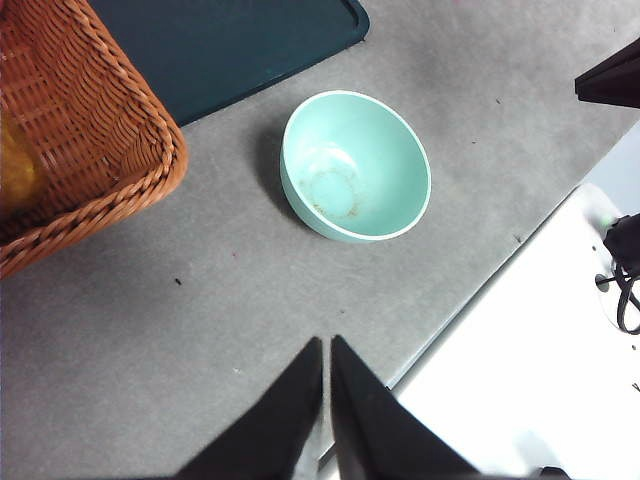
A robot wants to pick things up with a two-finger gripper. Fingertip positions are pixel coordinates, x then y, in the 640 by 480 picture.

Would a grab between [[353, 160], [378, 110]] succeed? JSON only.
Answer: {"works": true}

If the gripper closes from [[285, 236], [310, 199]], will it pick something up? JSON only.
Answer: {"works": true}

